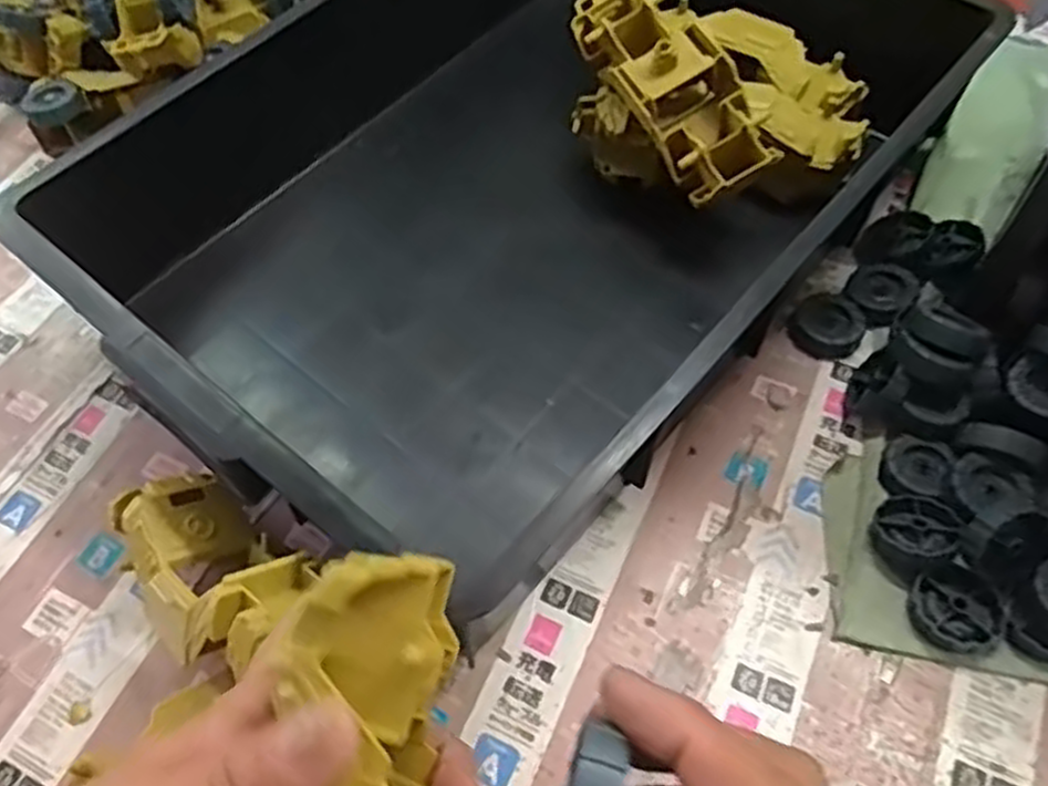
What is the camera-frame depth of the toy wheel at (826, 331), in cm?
49.3
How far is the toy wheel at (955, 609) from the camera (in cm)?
39.4
